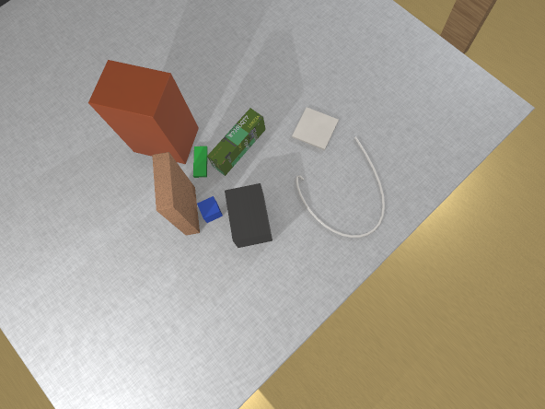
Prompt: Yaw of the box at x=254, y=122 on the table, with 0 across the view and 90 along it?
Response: Approx. 51 deg

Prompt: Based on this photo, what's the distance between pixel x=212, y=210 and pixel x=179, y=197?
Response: Approx. 4.7 inches

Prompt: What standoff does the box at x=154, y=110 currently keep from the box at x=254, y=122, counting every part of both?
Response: Approx. 2.4 inches

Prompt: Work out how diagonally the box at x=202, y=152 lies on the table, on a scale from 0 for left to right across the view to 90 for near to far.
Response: Approx. 89 deg

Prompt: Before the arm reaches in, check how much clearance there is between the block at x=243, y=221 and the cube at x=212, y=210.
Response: Approx. 0.8 inches

